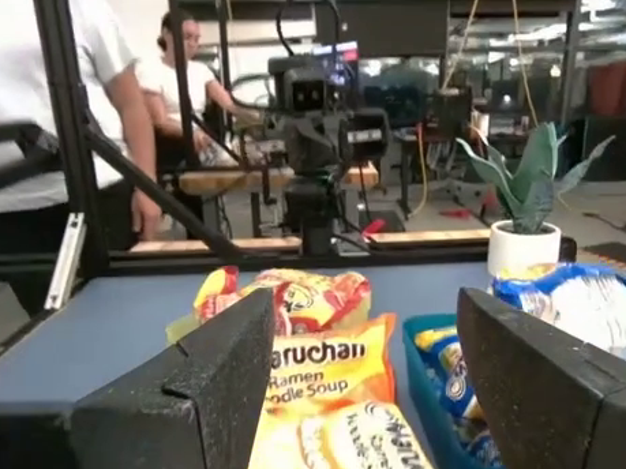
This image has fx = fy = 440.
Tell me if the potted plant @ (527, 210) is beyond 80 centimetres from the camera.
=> No
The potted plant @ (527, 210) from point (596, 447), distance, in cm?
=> 61
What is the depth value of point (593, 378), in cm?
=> 6
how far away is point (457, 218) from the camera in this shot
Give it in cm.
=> 362
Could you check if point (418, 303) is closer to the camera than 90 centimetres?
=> Yes
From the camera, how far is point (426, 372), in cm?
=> 34
